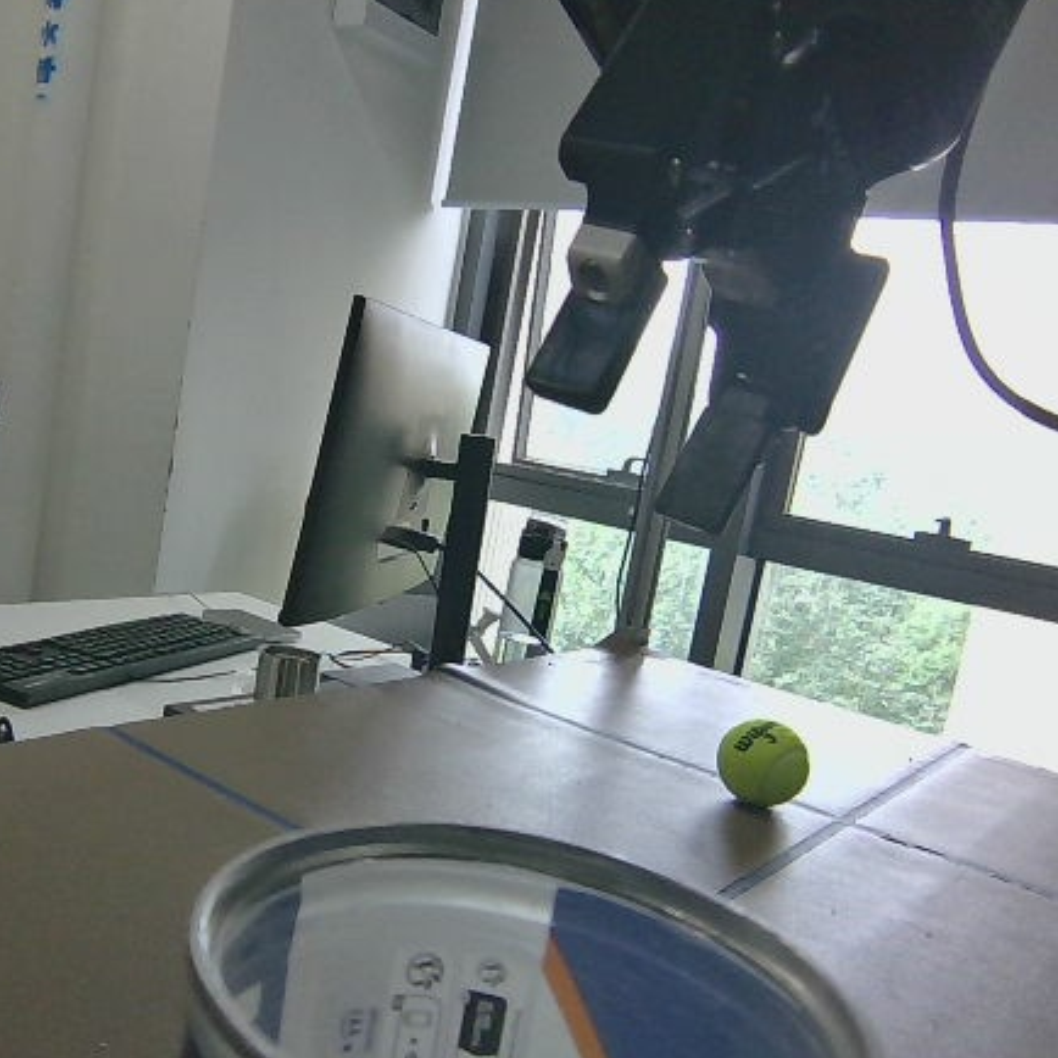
How much jaw opening does the ball at column 761, row 759 require? [centimeters]
Answer:
About 6.5 centimeters.
